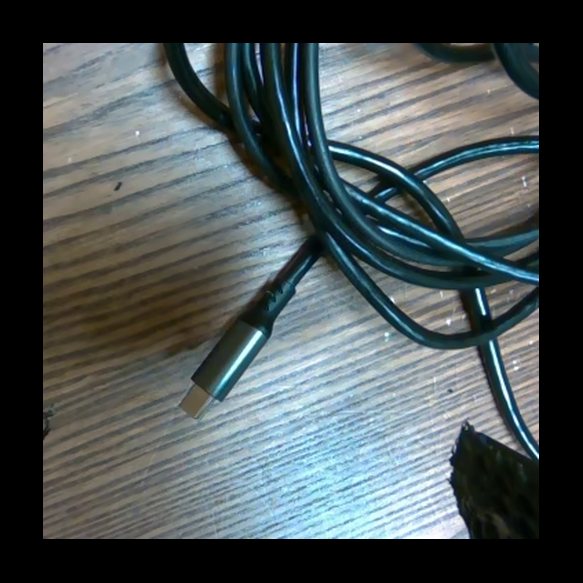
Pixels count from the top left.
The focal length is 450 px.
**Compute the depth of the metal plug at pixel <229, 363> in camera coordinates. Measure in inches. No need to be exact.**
4 in

